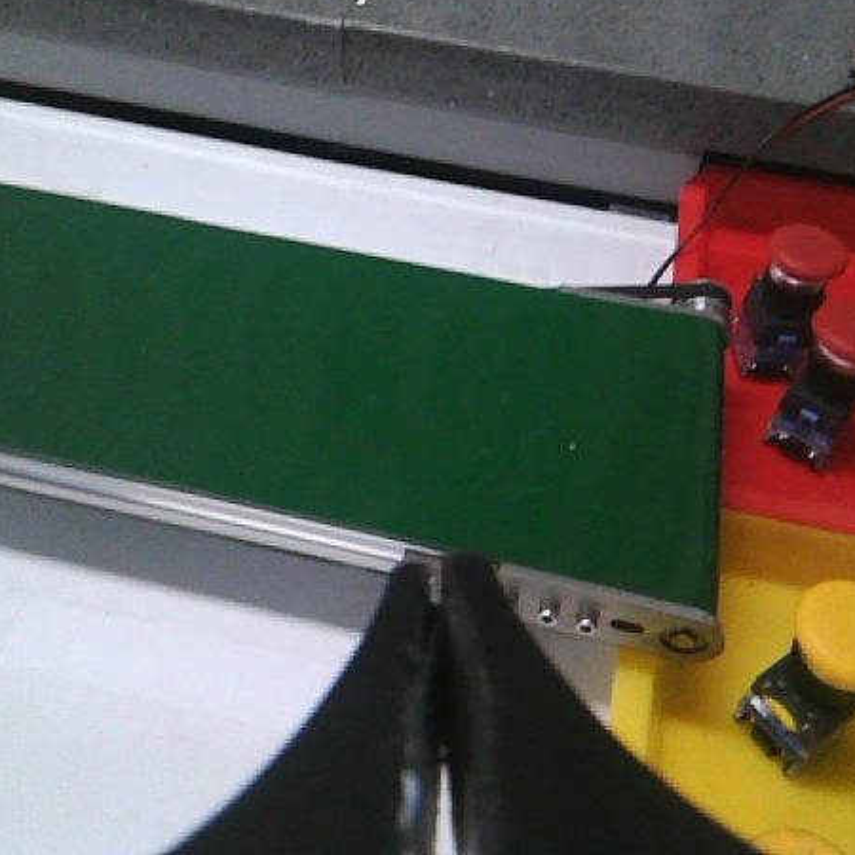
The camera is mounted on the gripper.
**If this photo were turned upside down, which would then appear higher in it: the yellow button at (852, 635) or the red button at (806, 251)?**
the yellow button

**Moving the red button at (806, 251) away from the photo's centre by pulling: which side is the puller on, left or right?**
right

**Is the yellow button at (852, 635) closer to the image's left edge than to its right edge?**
no

